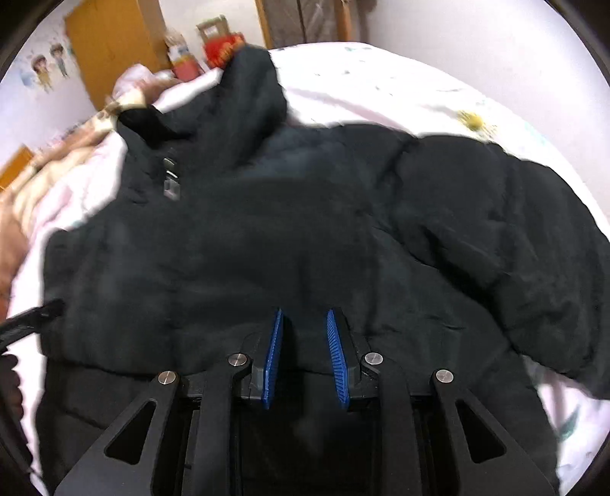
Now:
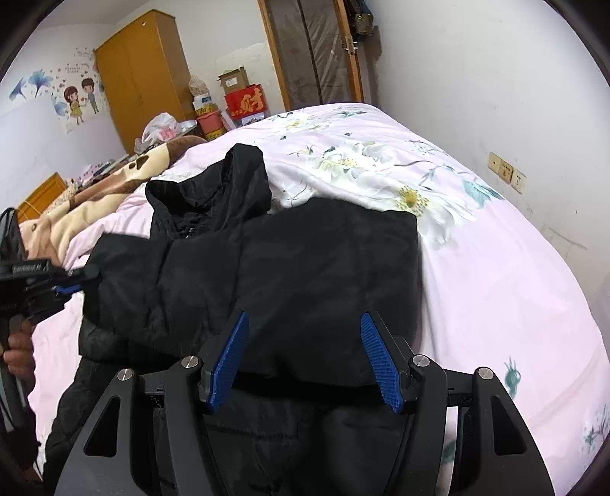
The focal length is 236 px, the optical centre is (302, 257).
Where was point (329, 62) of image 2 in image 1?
[315, 13]
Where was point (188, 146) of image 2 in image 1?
[164, 88]
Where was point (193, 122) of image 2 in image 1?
[168, 72]
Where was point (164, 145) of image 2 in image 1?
[137, 89]
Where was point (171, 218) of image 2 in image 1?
[147, 148]
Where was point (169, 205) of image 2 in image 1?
[144, 135]
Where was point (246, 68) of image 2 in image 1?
[226, 16]
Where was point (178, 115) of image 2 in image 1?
[152, 66]
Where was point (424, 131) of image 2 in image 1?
hidden
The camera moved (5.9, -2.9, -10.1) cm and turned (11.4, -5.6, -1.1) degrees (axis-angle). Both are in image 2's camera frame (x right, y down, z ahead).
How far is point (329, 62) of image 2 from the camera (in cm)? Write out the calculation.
Match in image 1: (315, 13)
Lens distortion: too large to triangulate
Estimated depth: about 208.0 cm
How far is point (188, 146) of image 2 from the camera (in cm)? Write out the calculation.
Match in image 1: (164, 88)
Lens distortion: too large to triangulate
Estimated depth: about 92.5 cm
